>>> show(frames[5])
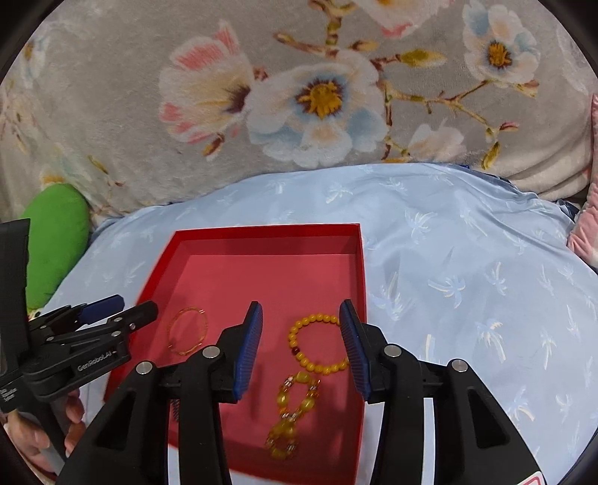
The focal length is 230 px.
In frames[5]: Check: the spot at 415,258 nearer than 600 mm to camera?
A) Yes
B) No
A
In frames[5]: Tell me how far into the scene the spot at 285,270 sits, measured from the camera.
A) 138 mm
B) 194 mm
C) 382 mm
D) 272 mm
D
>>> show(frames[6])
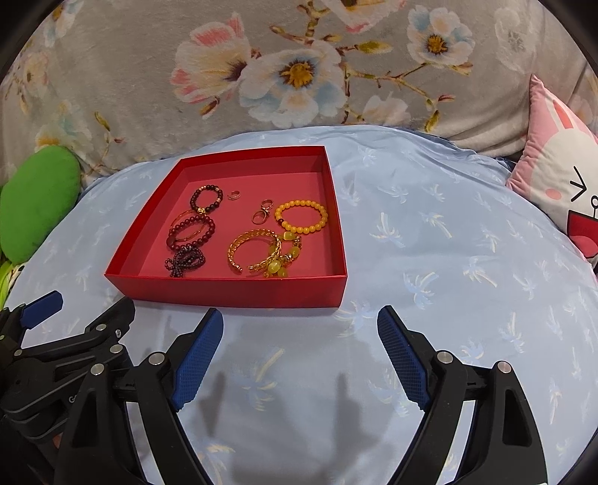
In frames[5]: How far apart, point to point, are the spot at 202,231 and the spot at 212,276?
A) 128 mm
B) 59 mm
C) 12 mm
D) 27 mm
B
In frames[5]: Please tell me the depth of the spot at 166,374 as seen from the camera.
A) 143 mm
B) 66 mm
B
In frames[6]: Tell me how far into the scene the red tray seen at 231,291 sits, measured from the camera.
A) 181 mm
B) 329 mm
A
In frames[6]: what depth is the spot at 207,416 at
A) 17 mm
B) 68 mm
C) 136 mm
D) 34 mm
C
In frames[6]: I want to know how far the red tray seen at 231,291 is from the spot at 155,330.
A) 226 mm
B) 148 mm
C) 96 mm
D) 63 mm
C
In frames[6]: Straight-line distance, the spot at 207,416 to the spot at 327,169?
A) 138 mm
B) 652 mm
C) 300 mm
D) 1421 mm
C
